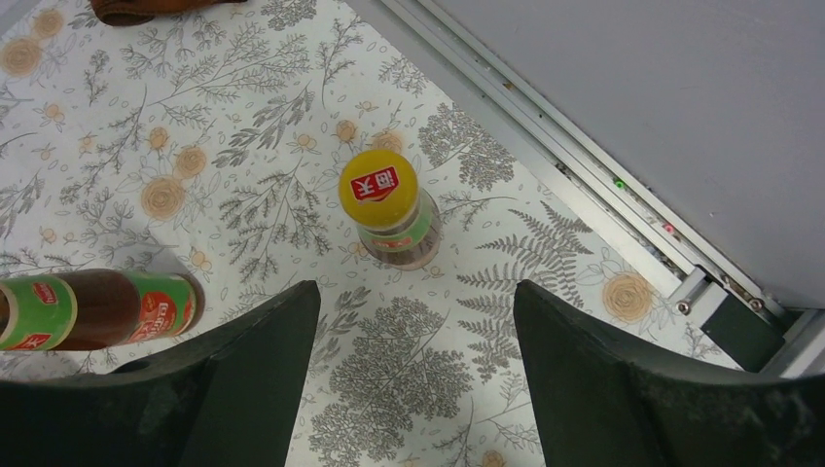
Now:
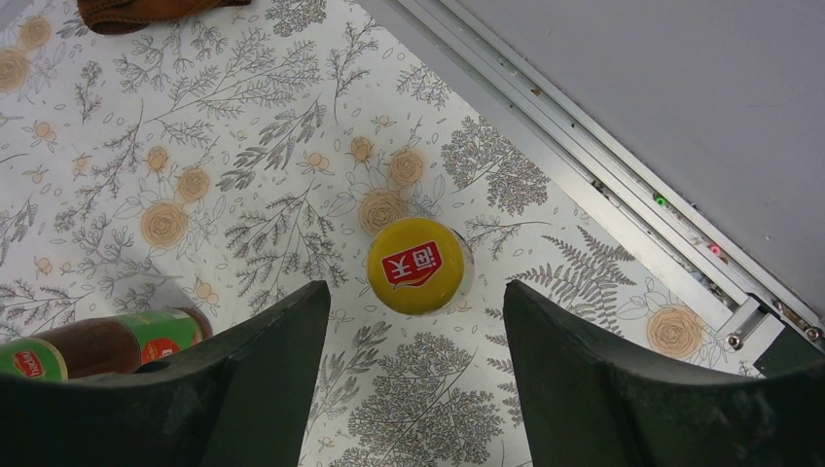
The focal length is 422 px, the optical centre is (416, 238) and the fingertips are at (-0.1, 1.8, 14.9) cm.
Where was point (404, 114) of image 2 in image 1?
[385, 100]
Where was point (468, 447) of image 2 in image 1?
[440, 402]
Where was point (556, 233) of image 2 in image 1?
[522, 207]
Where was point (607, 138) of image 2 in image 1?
[571, 127]
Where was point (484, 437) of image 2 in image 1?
[455, 393]
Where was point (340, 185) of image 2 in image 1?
[325, 163]
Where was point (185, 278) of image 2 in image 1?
[181, 247]
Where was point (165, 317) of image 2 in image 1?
[163, 278]
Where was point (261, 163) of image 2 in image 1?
[254, 143]
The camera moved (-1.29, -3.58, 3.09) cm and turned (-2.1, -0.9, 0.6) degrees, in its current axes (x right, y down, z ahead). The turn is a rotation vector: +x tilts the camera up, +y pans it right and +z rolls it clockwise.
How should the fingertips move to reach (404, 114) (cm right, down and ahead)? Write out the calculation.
Same point in image 1: (385, 100)
Lens distortion: small
With the camera's turn undone = (385, 100) rotated by (2.1, 0.9, -0.6) degrees = (390, 83)
Shift in y = 83 - 114 = -31 px
Pixels from centre = 83 - 238 = -155 px
Depth = (focal length * move down - pixels from centre * move ahead) / shift = (422 * (-3.58) - (-155) * 3.09) / (-31) = (-1510.76 - (-478.95)) / (-31) = -1031.81 / (-31) = 33.3 cm
Right of the camera = (x - centre x) * depth / focal length = (404 - 416) * 33.3 / 422 = -0.9 cm
Down from the camera = (y - centre y) * depth / focal length = (114 - 238) * 33.3 / 422 = -9.8 cm
Offset = (right, down, depth) - fingertips = (-0.9, -9.8, 33.3) - (-0.1, 1.8, 14.9) = (-0.8, -11.6, 18.4) cm
Is that point where the fingertips would close? no
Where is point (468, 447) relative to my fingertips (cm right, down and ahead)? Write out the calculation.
Same point in image 1: (440, 402)
Lens distortion: small
With the camera's turn undone = (440, 402) rotated by (2.1, 0.9, -0.6) degrees = (448, 384)
Shift in y = 384 - 447 = -63 px
Pixels from centre = 384 - 238 = 146 px
Depth = (focal length * move down - pixels from centre * move ahead) / shift = (422 * (-3.58) - 146 * 3.09) / (-63) = (-1510.76 - 451.14) / (-63) = -1961.9 / (-63) = 31.1 cm
Right of the camera = (x - centre x) * depth / focal length = (468 - 416) * 31.1 / 422 = 3.8 cm
Down from the camera = (y - centre y) * depth / focal length = (447 - 238) * 31.1 / 422 = 15.4 cm
Offset = (right, down, depth) - fingertips = (3.8, 15.4, 31.1) - (-0.1, 1.8, 14.9) = (3.9, 13.6, 16.2) cm
Is that point where the fingertips would close? no
